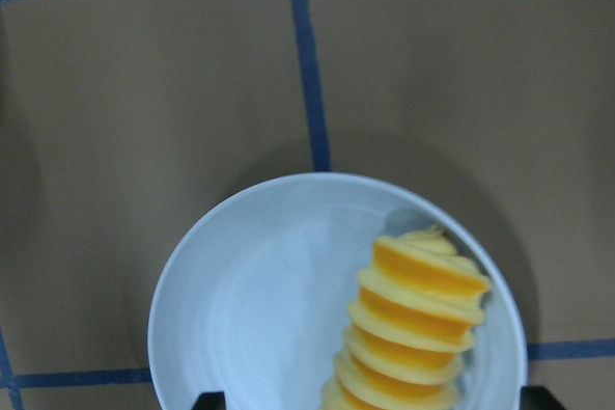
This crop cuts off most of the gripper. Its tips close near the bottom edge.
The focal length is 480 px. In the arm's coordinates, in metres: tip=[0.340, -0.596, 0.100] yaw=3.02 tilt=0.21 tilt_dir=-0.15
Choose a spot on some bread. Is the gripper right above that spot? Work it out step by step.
Bread: pixel (403, 351)
Spot straight below the gripper: (389, 337)
Offset right in the picture ≈ 0.007 m
Offset up in the picture ≈ -0.006 m
Picture right, in the arm's axes = (cos(yaw), sin(yaw)) = (cos(3.02), sin(3.02)) = (-0.993, 0.121)
Picture up, in the arm's axes = (-sin(yaw), cos(yaw)) = (-0.121, -0.993)
Move = offset right × picture right + offset up × picture up = 0.007 × (-0.993, 0.121) + (-0.006) × (-0.121, -0.993) = (-0.006, 0.007) m
New position = tip + move = (0.340, -0.596) + (-0.006, 0.007) = (0.334, -0.589) m
Length of the move = √((-0.006)² + 0.007²) = 0.009 m
Lined up (within 0.02 m)? 0.009 < 0.02, so yes
